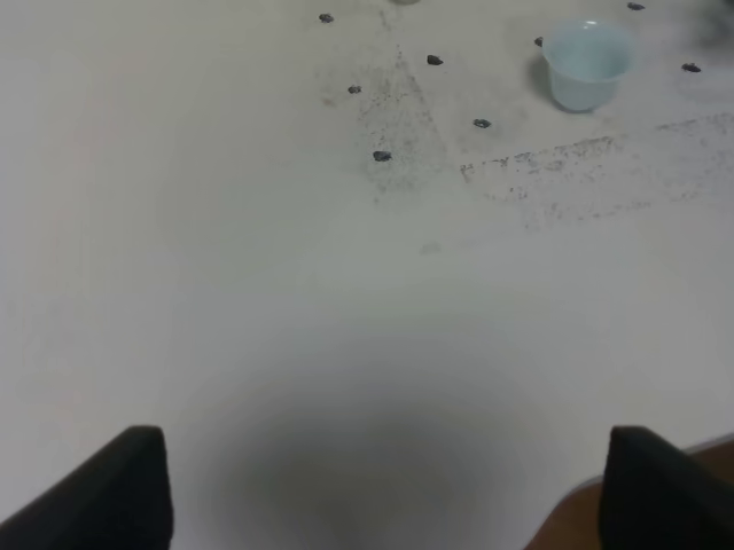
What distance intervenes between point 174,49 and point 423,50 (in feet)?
0.570

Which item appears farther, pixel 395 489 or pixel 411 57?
pixel 411 57

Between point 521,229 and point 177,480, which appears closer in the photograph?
point 177,480

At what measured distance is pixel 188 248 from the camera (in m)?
0.397

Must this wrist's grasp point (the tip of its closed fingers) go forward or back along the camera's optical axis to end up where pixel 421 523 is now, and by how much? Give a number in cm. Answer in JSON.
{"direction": "forward", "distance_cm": 18.9}

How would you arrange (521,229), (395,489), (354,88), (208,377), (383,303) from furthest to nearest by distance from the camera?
(354,88)
(521,229)
(383,303)
(208,377)
(395,489)

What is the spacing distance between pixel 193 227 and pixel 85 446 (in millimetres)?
135

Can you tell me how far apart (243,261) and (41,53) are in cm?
24.1

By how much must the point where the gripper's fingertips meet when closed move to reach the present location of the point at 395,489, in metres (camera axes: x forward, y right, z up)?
(0.197, 0.007, -0.066)

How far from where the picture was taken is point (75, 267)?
1.281ft

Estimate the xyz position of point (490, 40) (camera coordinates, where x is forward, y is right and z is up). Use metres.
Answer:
(0.488, 0.081, 0.167)

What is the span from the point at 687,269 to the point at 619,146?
94 mm

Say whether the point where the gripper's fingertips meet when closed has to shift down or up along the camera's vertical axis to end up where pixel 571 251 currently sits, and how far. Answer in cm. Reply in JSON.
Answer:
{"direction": "up", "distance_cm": 4.6}

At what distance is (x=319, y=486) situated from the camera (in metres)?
0.322

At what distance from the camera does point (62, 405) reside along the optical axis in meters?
0.345

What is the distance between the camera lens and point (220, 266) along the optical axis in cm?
38.9

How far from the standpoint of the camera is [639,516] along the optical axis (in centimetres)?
10.3

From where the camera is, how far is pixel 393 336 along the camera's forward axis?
36.3 cm

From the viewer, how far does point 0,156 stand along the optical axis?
43.8 cm

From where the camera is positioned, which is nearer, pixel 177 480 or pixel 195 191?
pixel 177 480

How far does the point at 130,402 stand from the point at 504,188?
0.240 metres

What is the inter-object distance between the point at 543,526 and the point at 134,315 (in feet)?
0.755

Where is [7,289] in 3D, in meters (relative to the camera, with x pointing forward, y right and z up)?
(0.383, -0.199, -0.005)

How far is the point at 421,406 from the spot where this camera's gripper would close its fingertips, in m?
0.222

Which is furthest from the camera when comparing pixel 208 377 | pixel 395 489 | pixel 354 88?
pixel 354 88

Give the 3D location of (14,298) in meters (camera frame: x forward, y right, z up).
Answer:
(0.379, -0.194, -0.010)

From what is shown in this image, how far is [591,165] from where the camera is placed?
0.423 meters
